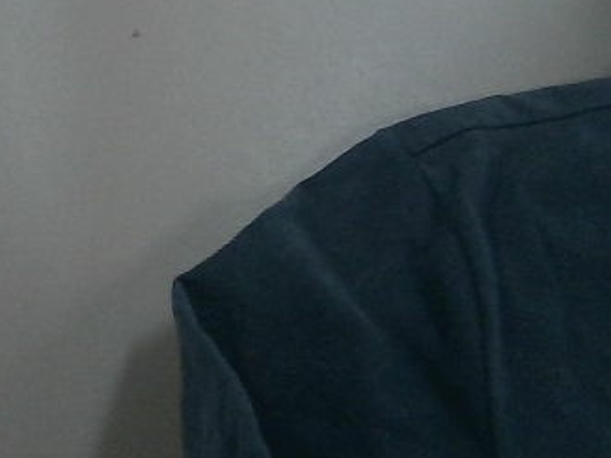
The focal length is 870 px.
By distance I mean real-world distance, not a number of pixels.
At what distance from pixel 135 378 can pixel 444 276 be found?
10.5 centimetres

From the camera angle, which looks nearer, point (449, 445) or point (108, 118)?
point (449, 445)

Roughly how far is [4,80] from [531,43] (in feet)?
0.70

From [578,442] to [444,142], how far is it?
0.352ft

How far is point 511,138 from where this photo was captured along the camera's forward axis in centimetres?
32.8

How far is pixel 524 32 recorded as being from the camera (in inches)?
14.52

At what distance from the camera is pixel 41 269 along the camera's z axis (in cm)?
26.0

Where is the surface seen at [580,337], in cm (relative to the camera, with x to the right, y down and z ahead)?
(8.7, 3.4, 29.5)

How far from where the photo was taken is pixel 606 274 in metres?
0.31

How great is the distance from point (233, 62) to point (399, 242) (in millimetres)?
91

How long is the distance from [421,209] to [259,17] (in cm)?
10.0

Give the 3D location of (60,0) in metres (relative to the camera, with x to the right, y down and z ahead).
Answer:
(-0.091, -0.085, 0.311)

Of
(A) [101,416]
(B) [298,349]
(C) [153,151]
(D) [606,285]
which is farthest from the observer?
(D) [606,285]

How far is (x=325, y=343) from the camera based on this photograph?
272 millimetres

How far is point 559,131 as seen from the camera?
1.108 ft

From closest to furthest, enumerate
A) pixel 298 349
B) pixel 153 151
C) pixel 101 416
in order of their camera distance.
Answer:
pixel 101 416 → pixel 298 349 → pixel 153 151

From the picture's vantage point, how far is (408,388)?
27.1cm

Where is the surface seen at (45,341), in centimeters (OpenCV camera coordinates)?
(-7.6, 3.3, 25.0)

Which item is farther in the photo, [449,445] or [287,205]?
[287,205]

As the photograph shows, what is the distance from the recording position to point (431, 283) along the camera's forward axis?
0.946ft

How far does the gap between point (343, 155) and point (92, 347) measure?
11.0 centimetres

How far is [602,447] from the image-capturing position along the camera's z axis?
0.28m

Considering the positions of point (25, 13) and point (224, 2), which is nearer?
point (25, 13)
